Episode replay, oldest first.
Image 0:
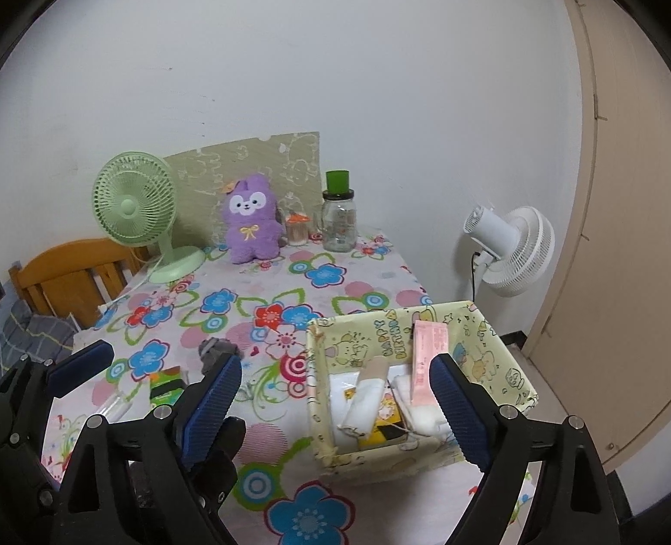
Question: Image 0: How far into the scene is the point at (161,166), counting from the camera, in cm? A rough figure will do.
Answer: about 42 cm

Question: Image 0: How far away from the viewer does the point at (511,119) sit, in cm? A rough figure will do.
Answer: about 62 cm

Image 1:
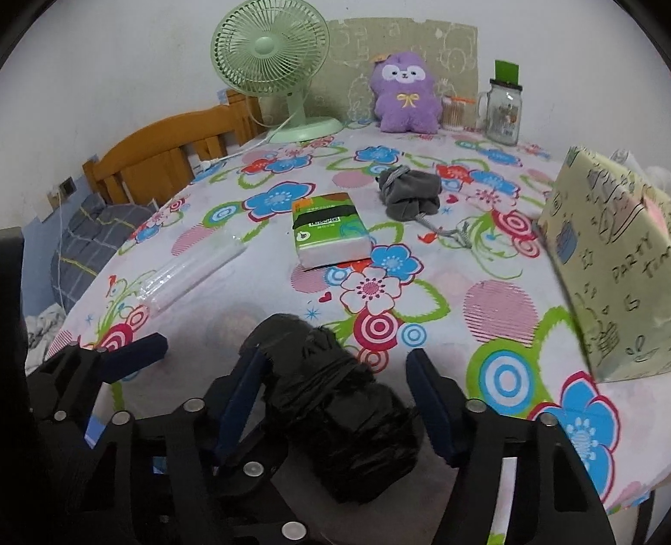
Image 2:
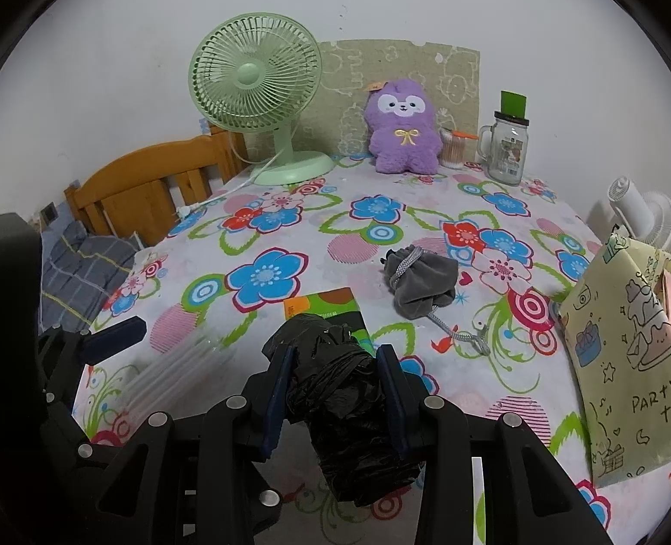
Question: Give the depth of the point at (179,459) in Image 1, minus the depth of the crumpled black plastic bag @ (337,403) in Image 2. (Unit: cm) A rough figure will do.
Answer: -5 cm

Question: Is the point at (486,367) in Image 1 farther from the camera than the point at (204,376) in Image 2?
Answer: no

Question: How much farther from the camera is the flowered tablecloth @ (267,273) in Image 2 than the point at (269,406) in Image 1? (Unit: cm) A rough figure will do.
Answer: 16 cm

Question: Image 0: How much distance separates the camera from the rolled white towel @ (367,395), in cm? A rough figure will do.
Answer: about 24 cm

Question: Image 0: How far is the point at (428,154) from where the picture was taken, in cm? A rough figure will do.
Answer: about 68 cm

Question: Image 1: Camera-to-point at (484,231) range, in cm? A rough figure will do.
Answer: about 21 cm

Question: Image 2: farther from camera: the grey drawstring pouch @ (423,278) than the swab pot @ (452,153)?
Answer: no

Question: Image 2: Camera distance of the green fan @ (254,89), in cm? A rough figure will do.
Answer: about 31 cm

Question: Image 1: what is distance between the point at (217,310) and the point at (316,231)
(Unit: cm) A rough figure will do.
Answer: about 9 cm

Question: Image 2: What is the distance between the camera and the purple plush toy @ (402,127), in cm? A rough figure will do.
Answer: about 42 cm

